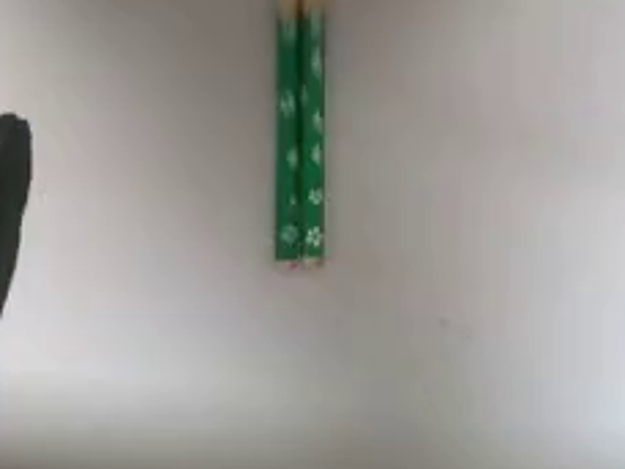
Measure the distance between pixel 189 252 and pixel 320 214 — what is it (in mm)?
38

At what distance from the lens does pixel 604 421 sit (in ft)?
0.823

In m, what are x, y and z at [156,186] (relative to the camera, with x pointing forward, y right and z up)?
(0.242, -0.042, 0.013)

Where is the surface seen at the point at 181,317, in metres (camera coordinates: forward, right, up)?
(0.251, -0.036, -0.023)

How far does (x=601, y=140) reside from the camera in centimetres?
23.5

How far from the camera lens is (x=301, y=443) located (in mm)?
257

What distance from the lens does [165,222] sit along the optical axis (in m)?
0.244

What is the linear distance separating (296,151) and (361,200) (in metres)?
0.022

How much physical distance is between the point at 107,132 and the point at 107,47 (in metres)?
0.023

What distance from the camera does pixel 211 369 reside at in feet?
0.831

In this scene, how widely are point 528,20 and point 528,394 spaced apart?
0.102 metres

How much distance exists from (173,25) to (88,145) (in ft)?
0.130

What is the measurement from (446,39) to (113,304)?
0.116 metres

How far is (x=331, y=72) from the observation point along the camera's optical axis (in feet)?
0.773

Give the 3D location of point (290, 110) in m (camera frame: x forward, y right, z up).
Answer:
(0.235, -0.006, 0.033)

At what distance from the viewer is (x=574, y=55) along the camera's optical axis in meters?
0.233

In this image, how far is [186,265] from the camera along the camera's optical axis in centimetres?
24.7

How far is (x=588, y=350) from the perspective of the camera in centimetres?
24.6
